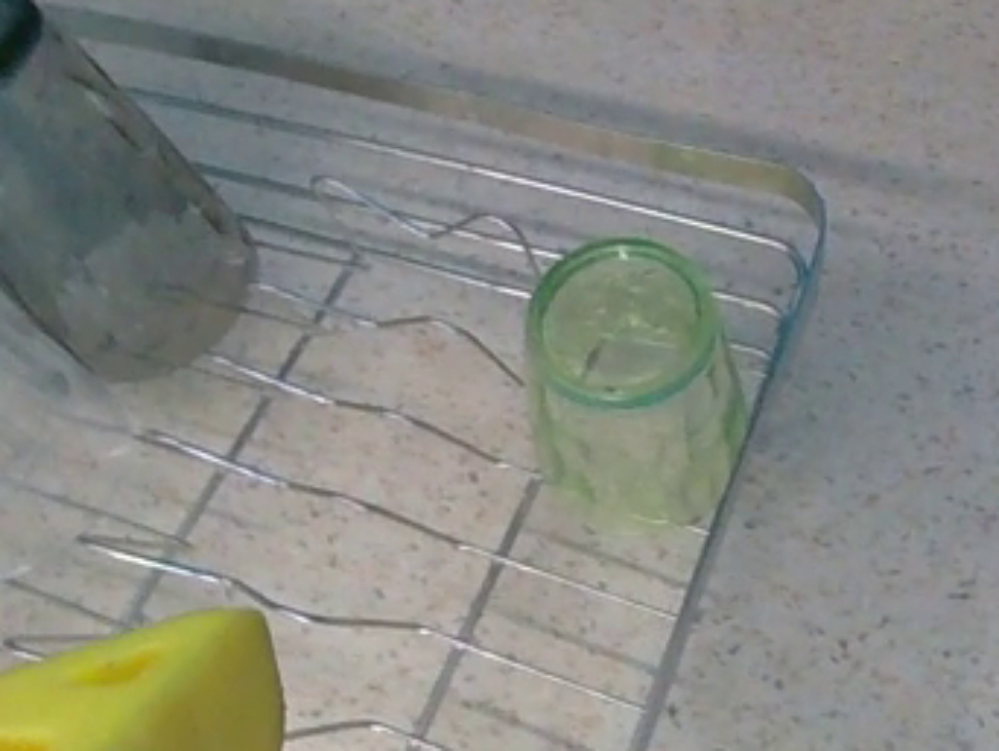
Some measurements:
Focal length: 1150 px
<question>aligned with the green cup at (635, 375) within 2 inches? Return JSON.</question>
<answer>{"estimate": false}</answer>
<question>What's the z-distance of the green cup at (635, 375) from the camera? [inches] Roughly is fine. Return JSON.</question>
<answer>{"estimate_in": 13}</answer>
